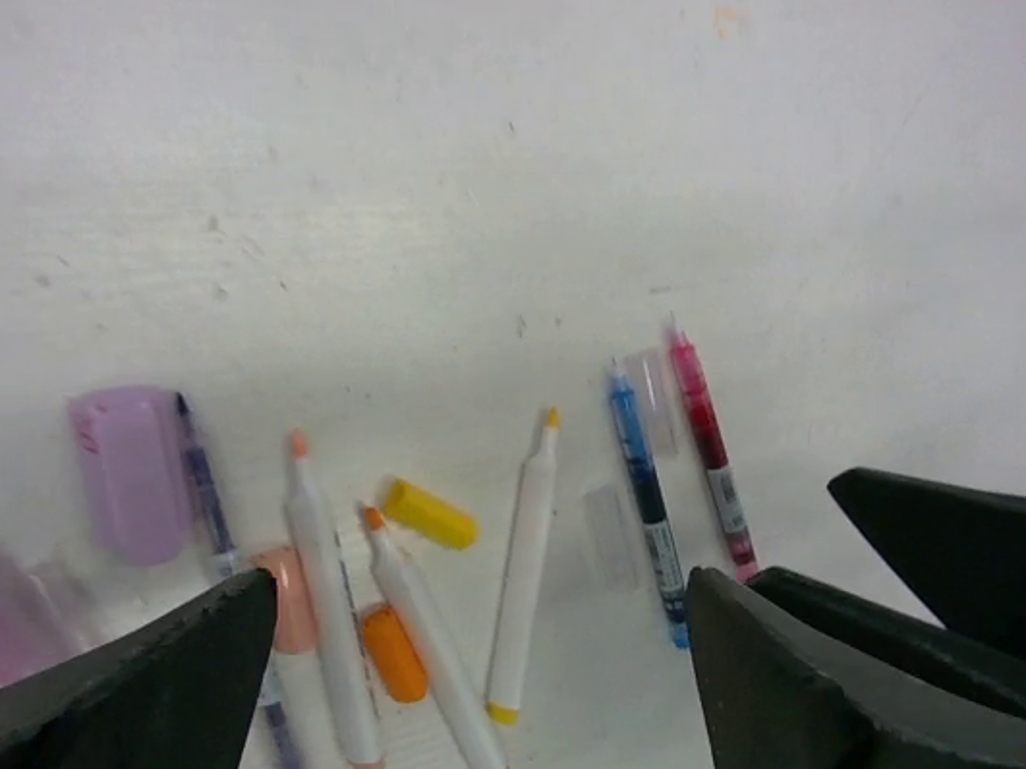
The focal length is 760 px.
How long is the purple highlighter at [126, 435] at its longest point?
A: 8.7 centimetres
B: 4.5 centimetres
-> B: 4.5 centimetres
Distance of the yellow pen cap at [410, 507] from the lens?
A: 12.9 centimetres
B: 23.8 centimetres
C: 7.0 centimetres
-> B: 23.8 centimetres
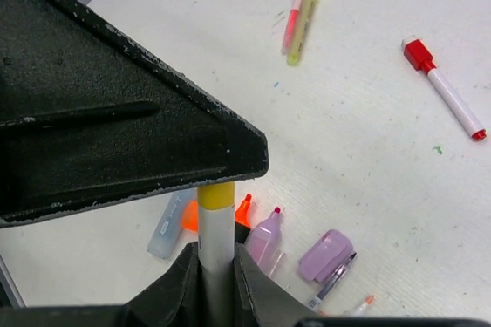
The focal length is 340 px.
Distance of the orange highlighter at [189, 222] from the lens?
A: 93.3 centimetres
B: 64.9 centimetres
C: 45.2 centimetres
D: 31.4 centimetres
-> D: 31.4 centimetres
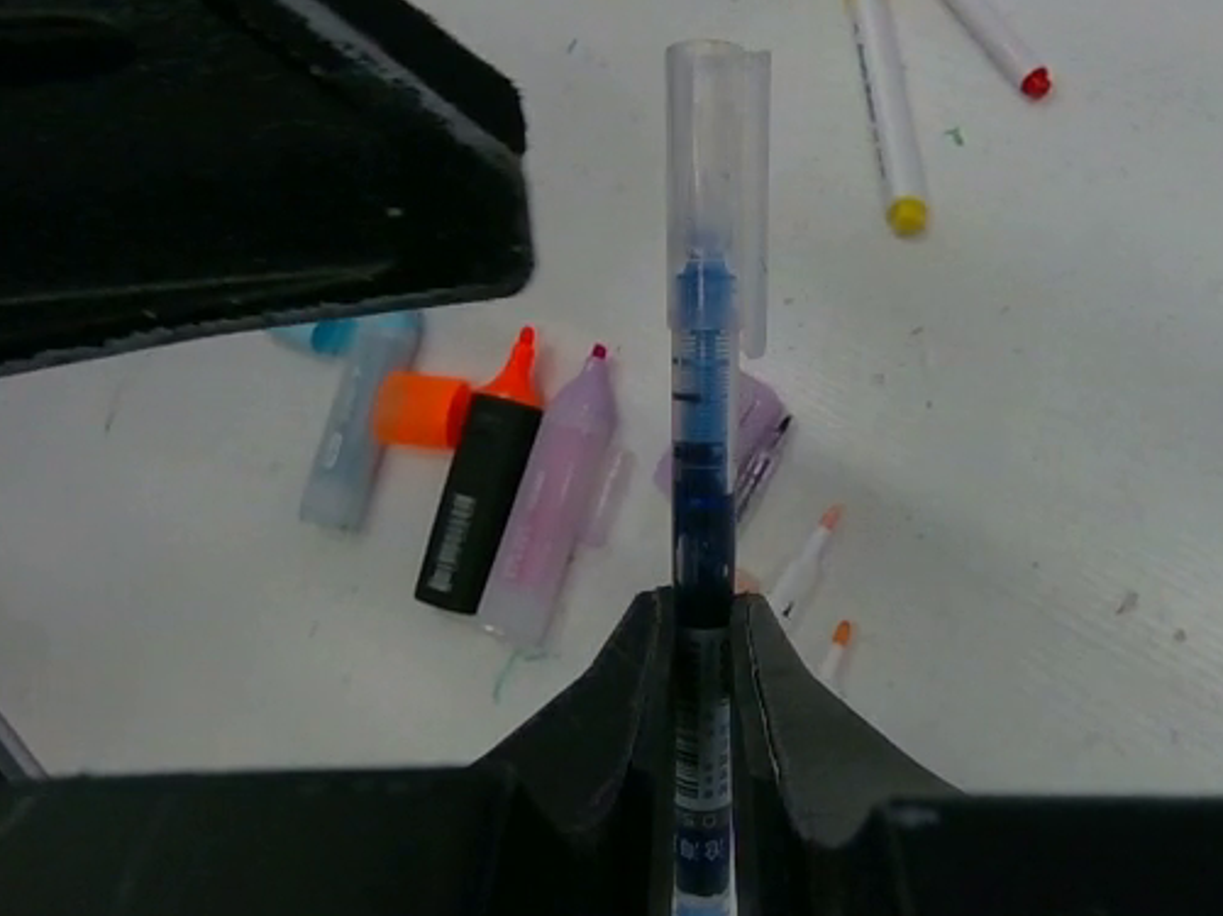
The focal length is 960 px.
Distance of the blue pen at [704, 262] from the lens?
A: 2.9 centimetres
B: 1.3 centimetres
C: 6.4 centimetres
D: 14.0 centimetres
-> D: 14.0 centimetres
